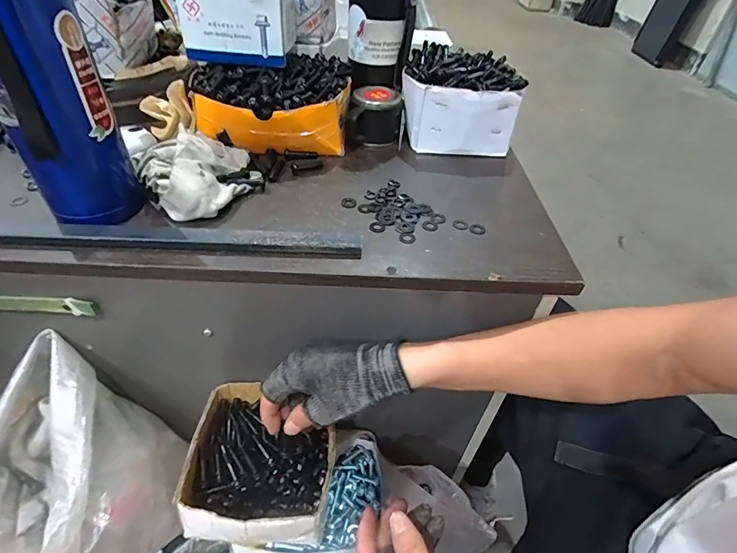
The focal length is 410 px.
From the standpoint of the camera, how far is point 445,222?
0.416 meters

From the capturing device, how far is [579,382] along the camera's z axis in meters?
0.353

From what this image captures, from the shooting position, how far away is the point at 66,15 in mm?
293

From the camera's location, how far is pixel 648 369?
1.101 ft

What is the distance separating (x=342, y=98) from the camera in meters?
0.477

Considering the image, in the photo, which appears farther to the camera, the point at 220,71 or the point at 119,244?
the point at 220,71

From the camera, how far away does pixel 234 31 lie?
1.468ft

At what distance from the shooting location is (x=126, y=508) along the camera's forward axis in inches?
16.61

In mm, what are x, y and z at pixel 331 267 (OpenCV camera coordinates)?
(-32, -8, 355)

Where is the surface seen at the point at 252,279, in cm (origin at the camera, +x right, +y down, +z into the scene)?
(-10.1, 0.2, 35.7)

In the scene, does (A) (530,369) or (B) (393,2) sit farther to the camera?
(B) (393,2)

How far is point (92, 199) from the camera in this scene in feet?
1.213

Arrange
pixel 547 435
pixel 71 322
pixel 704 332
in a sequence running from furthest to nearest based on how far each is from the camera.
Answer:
pixel 547 435, pixel 71 322, pixel 704 332

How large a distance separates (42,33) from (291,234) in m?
0.232

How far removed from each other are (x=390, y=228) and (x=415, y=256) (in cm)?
4.6

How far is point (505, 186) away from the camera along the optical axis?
0.472 meters

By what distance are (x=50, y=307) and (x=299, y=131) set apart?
0.302m

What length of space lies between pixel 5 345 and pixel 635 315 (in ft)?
1.990

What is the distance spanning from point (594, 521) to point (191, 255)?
18.13 inches

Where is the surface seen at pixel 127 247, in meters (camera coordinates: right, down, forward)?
(-0.209, -0.025, 0.355)

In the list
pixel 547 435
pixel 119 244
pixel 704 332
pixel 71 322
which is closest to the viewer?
pixel 704 332

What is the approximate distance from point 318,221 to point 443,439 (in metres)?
0.368

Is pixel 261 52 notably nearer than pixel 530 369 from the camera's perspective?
No
